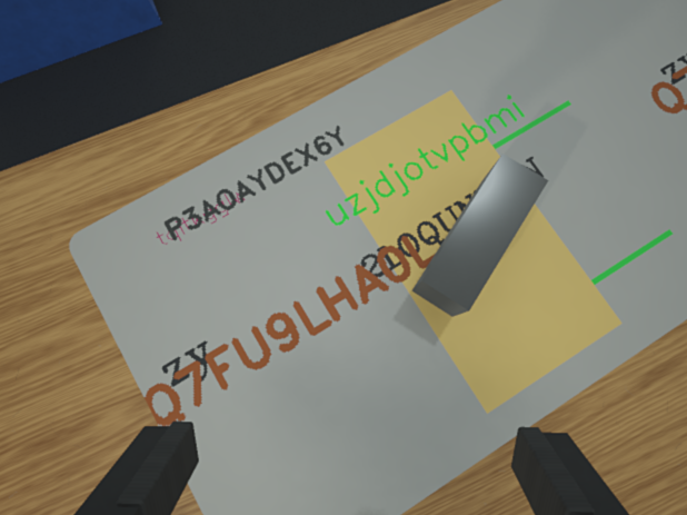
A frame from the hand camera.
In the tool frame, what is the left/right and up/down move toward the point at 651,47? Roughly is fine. The alignment correction needed for the point at 651,47 in the gripper frame is 21 cm right and 16 cm up.
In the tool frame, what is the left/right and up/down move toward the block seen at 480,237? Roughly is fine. The alignment correction needed for the block seen at 480,237 in the gripper frame is 7 cm right and 4 cm up.
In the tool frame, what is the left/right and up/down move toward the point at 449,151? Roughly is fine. The alignment correction needed for the point at 449,151 in the gripper frame is 6 cm right and 9 cm up.
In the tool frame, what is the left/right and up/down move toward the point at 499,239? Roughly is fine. The alignment correction needed for the point at 499,239 in the gripper frame is 8 cm right and 4 cm up.
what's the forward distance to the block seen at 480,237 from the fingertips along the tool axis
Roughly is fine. Moving straight along its axis, the tool tip reaches the level of the block seen at 480,237 after 12 cm.
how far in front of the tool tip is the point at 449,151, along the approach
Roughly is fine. Measured along the approach axis, the fingertips are short of the point at 449,151 by 18 cm.
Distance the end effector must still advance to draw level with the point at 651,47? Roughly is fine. Ignoring sideways offset, the point at 651,47 is ahead of the fingertips along the tool axis by 22 cm.
